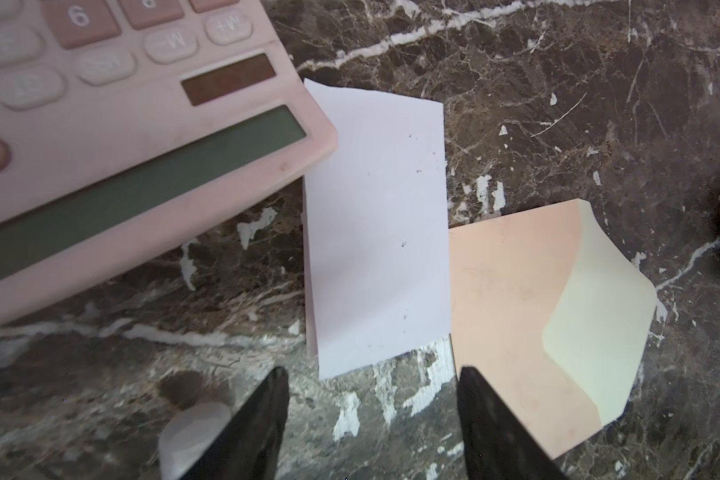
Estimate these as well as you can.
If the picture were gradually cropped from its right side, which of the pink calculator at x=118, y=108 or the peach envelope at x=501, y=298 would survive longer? The pink calculator.
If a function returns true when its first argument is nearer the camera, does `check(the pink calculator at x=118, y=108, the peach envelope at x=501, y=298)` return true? Yes.
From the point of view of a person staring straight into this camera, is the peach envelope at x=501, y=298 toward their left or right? Left.
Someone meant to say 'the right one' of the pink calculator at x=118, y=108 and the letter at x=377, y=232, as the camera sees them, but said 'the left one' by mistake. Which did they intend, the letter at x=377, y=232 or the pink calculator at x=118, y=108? The letter.
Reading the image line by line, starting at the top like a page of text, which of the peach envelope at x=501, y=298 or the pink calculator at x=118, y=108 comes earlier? The pink calculator.
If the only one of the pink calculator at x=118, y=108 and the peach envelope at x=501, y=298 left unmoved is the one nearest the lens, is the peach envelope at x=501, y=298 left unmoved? No.
